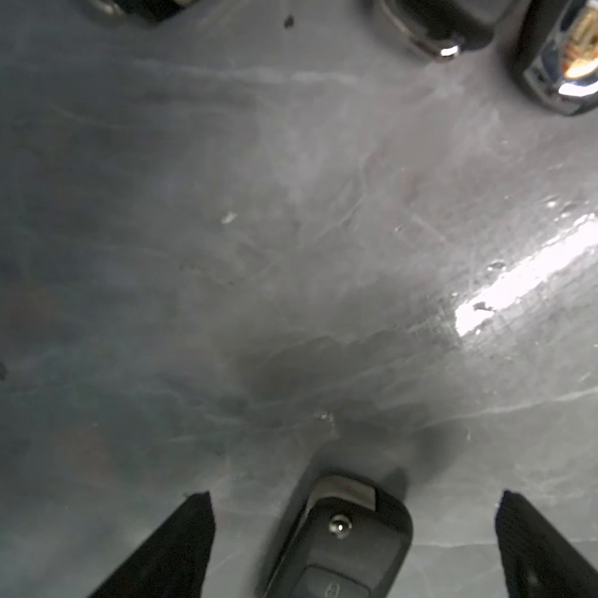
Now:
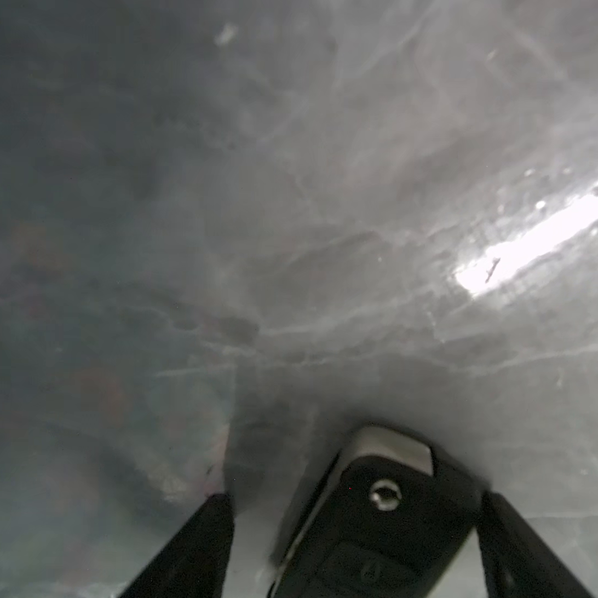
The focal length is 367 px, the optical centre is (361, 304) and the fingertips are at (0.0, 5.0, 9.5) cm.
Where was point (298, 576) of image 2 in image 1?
out of view
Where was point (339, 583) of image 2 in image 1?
out of view
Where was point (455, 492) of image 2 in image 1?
[393, 524]
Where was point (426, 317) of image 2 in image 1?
[368, 393]
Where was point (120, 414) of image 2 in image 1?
[138, 473]
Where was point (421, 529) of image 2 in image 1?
[369, 554]
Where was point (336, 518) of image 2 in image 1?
[303, 548]
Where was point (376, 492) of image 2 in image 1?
[333, 525]
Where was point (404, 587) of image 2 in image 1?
out of view
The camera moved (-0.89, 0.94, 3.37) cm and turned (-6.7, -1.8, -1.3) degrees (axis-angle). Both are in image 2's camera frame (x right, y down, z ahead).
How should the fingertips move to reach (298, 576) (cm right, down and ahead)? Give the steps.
Same point in image 1: out of view, so can't triangulate
Depth by eye: about 8.5 cm
Right of the camera: about -1.5 cm
Down from the camera: about 5.9 cm
Offset = (right, down, depth) - fingertips = (-1.5, 5.9, 8.5) - (0.0, 5.0, 9.5) = (-1.5, 0.9, -1.0) cm
Between the fingers? yes
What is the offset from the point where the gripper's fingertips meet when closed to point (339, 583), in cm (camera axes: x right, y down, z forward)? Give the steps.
Same point in image 1: out of view, so can't triangulate
Depth by eye: about 8.4 cm
Right of the camera: about -0.5 cm
Down from the camera: about 6.0 cm
Offset = (right, down, depth) - fingertips = (-0.5, 6.0, 8.4) - (0.0, 5.0, 9.5) = (-0.5, 1.0, -1.1) cm
Between the fingers? yes
